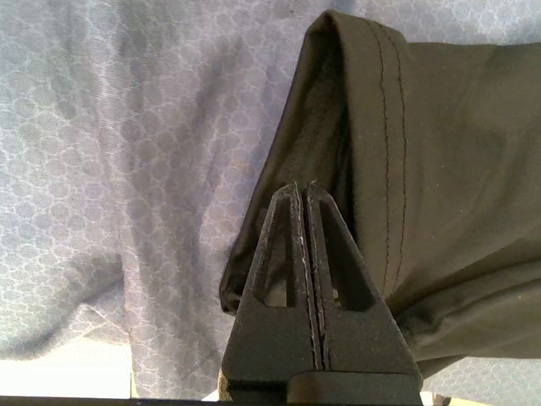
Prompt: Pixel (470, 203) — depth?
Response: 16.8 cm

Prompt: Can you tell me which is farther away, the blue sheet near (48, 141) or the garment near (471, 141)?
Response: the garment

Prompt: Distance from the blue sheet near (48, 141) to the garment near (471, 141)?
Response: 17.3 cm

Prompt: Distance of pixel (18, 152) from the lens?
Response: 13.3 cm

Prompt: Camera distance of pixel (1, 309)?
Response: 16.2 cm

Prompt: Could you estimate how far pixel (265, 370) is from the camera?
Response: 7.0 cm

